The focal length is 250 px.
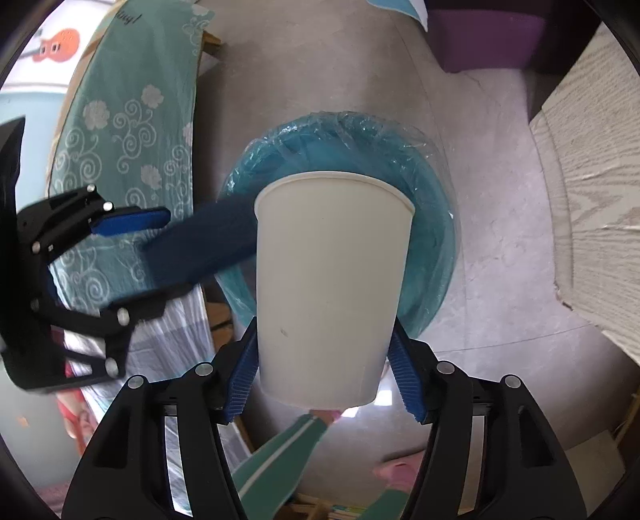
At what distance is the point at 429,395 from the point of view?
0.220ft

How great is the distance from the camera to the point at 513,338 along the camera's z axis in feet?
1.164

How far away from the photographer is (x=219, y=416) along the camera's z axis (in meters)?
0.060

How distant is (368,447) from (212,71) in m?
1.206

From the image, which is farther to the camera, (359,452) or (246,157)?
(359,452)

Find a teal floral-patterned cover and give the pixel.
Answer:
(119, 132)

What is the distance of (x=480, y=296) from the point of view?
0.378 meters

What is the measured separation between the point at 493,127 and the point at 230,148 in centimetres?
59.3

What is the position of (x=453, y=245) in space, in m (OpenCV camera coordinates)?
(0.097, -0.014, 0.166)

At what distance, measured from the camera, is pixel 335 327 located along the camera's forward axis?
0.265 ft

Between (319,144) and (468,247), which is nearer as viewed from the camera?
(319,144)

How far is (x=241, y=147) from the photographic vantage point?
0.535 metres

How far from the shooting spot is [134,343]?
322mm

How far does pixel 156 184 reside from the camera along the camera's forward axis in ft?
1.327

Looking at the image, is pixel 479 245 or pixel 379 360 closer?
pixel 379 360

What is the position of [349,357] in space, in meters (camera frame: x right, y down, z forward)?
(0.009, 0.032, 0.081)

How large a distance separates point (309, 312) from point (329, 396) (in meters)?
0.032

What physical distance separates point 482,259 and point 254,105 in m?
0.607
